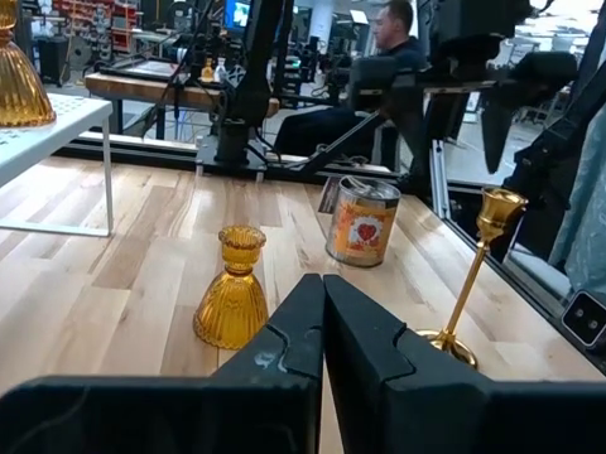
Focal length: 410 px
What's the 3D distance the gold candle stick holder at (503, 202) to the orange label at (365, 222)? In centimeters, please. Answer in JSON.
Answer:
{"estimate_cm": 19.9}
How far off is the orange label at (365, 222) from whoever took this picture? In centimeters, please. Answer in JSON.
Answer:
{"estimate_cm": 48.7}
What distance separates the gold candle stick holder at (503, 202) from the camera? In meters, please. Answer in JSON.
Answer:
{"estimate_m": 0.300}
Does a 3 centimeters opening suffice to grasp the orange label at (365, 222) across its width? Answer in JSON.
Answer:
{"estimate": false}
